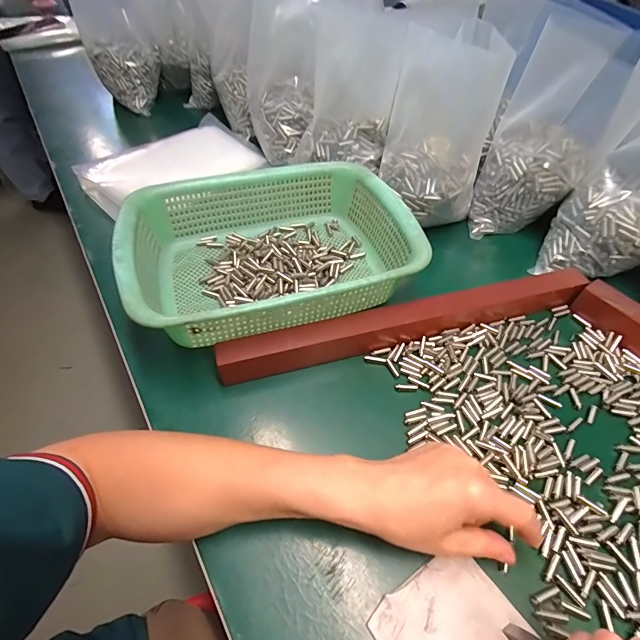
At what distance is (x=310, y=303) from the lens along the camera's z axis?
355mm

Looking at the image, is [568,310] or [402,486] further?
[568,310]

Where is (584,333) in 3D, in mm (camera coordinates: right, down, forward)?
(283, 15, 397)

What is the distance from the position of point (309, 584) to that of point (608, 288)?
0.403 m

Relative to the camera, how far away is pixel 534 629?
24.3 cm

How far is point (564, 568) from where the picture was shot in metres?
0.264

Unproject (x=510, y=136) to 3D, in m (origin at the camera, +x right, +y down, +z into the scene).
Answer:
(0.245, -0.236, 0.479)

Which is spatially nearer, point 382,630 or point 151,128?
point 382,630

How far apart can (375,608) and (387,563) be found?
28 mm

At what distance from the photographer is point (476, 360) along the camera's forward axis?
37.4 cm

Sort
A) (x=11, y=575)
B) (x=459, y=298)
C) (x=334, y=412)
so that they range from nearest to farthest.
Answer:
(x=11, y=575) → (x=334, y=412) → (x=459, y=298)

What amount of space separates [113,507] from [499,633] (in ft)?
0.870

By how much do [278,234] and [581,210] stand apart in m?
0.355

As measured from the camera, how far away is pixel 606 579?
0.260 metres

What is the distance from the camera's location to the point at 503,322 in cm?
40.5

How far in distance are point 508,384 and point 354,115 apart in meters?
0.390

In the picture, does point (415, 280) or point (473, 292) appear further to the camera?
point (415, 280)

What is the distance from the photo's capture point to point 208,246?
0.462 metres

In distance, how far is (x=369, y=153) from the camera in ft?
1.623

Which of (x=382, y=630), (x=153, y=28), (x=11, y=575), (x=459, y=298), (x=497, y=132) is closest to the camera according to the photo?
(x=11, y=575)

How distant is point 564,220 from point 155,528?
20.16 inches

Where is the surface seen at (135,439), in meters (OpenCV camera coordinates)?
(-0.136, 0.088, 0.273)

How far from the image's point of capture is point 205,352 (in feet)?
1.198
